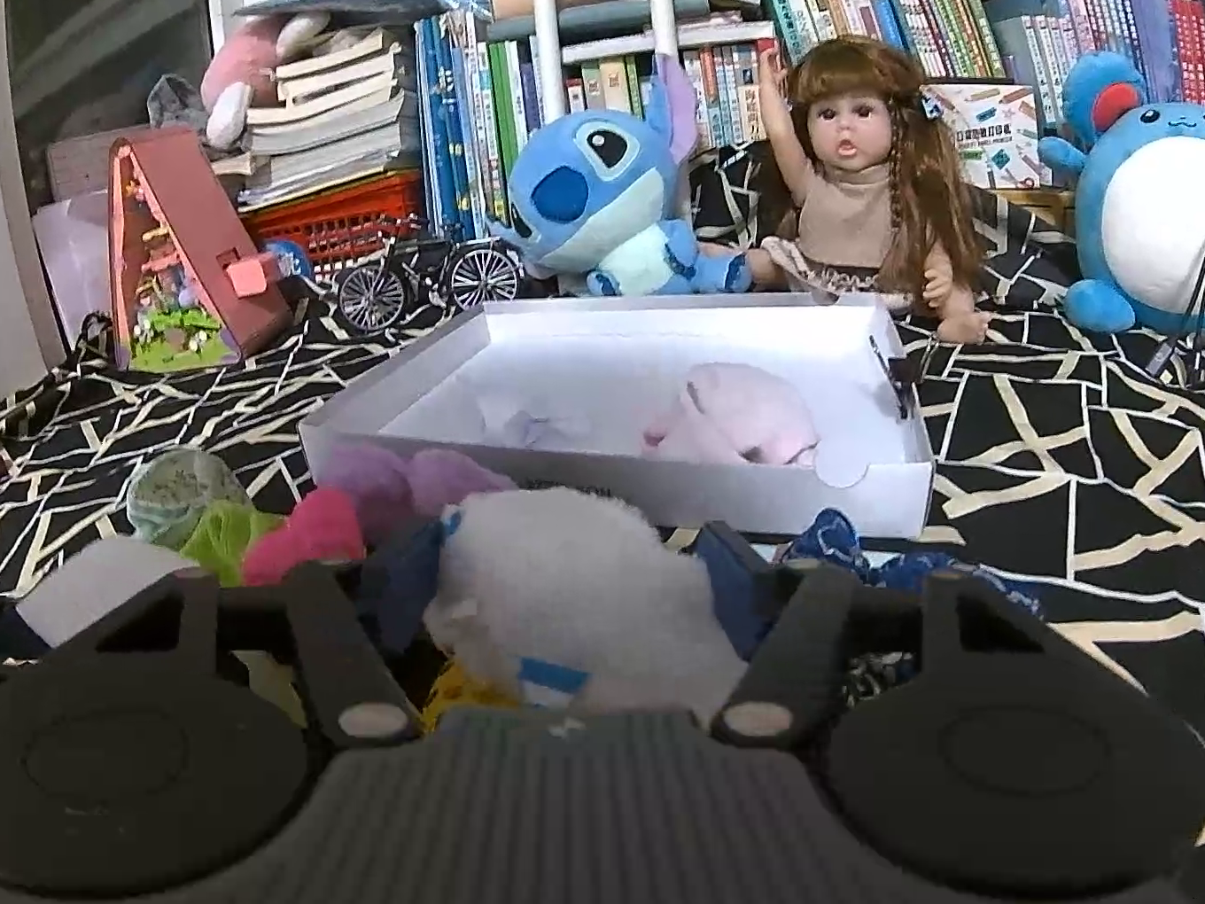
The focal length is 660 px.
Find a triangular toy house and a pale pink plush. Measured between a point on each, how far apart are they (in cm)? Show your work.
Triangular toy house: at (178, 260), depth ~ 57.2 cm
Pale pink plush: at (736, 419), depth ~ 27.9 cm
Offset across the image ~ 48.1 cm
Depth offset = 57.2 - 27.9 = 29.3 cm
Total distance = sqrt(offset across the image**2 + depth offset**2) = sqrt(48.1**2 + 29.3**2) = 56.3 cm
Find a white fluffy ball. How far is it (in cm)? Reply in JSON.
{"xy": [577, 596], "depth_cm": 13.4}
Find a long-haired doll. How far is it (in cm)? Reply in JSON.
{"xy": [860, 198], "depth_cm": 45.9}
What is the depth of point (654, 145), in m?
0.49
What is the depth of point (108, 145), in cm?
65.4
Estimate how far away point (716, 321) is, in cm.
45.8
